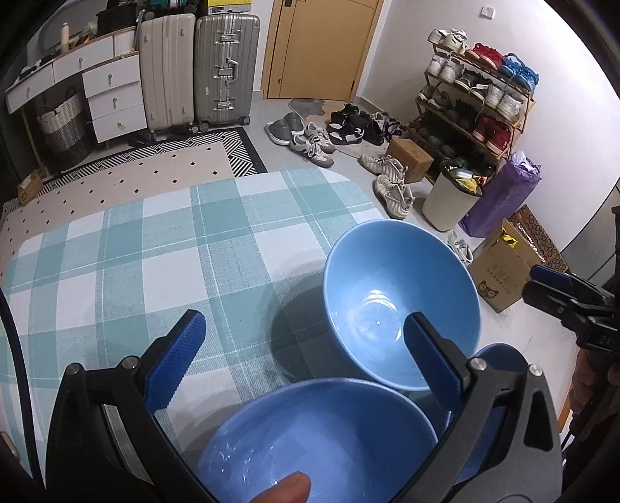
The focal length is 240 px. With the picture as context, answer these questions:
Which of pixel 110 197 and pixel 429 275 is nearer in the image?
pixel 429 275

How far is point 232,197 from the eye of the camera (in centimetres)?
40.8

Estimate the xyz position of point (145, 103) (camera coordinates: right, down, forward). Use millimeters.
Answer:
(-1108, -976, 1166)

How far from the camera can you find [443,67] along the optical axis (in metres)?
1.246

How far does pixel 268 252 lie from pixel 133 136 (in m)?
1.825

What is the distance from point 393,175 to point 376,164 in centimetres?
15.1

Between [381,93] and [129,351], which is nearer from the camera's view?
[129,351]

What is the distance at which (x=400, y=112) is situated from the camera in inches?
83.97

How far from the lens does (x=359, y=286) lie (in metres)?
0.317

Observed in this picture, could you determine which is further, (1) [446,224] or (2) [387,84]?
(2) [387,84]

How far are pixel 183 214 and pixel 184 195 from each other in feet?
0.151

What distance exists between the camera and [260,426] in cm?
16.3

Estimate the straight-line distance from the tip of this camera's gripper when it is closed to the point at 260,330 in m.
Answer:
0.179

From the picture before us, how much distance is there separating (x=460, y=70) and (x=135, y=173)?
96.97 inches

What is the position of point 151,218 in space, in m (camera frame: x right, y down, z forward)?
(-0.259, -0.042, 0.341)

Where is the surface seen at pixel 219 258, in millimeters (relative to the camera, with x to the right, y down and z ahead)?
(-125, 21, 333)

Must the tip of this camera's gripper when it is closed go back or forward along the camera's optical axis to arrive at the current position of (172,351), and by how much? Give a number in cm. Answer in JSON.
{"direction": "back", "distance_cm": 5.9}

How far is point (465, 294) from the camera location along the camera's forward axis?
26.9 cm

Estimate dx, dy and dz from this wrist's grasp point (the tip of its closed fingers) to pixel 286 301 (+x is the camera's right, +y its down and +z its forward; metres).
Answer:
(-0.024, 0.043, 0.187)

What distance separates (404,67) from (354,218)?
2.492 m

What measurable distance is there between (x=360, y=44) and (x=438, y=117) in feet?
4.217

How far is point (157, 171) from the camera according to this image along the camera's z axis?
4.119ft

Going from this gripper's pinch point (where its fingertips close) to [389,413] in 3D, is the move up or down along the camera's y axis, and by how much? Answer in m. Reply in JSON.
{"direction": "down", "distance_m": 0.120}

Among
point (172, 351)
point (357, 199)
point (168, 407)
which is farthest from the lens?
point (357, 199)

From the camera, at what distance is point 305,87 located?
226.2cm

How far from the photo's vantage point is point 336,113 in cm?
199.9

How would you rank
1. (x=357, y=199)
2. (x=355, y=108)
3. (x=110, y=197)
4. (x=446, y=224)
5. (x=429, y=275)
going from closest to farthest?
(x=429, y=275)
(x=357, y=199)
(x=110, y=197)
(x=446, y=224)
(x=355, y=108)
